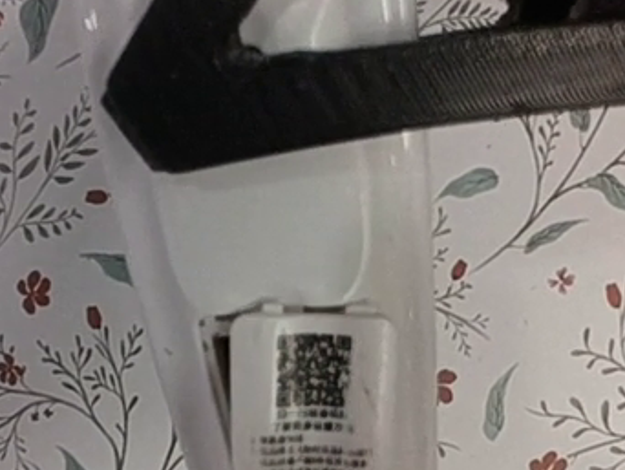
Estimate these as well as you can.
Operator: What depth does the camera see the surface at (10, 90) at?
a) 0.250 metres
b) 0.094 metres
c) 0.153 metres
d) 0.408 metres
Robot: a)
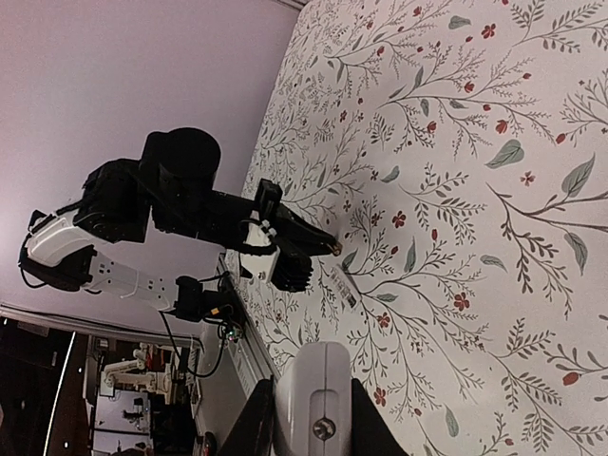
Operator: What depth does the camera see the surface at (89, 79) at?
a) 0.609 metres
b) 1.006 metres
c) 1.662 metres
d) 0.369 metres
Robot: a)
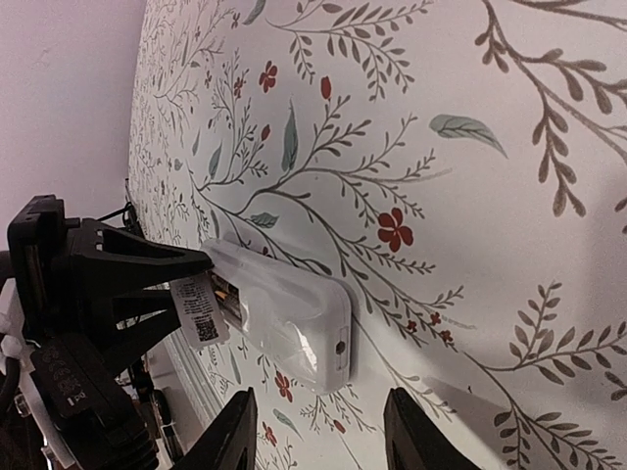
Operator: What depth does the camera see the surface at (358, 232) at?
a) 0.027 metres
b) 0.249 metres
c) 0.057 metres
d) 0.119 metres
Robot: d)
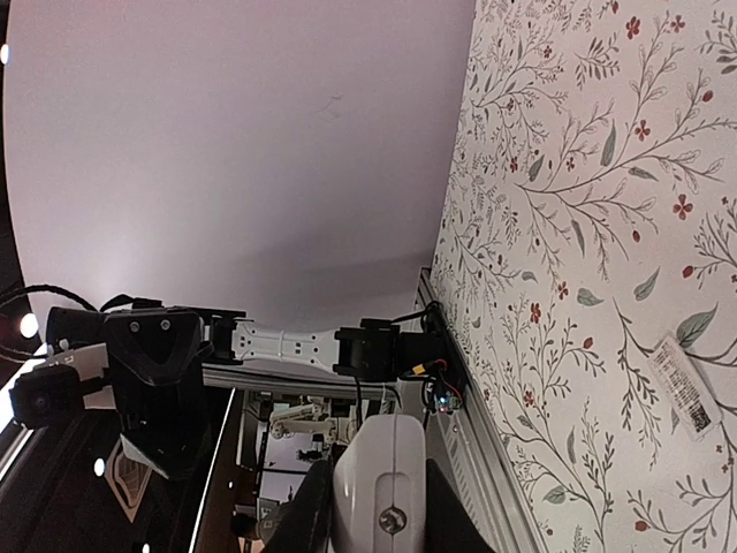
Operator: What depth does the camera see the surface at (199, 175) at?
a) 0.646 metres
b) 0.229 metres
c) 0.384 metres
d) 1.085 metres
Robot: a)
